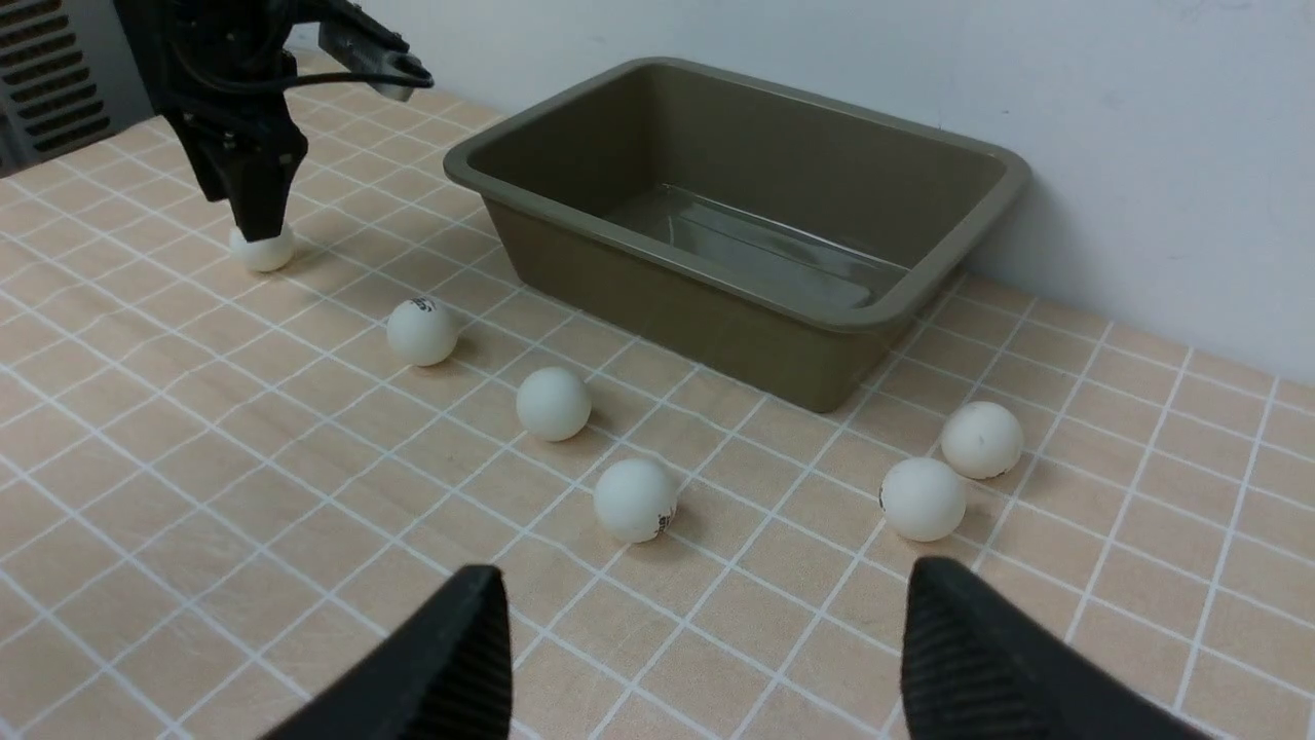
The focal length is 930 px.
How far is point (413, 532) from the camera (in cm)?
45.6
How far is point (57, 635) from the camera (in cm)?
41.1
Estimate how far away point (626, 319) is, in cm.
57.0
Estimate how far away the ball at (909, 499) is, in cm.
42.3
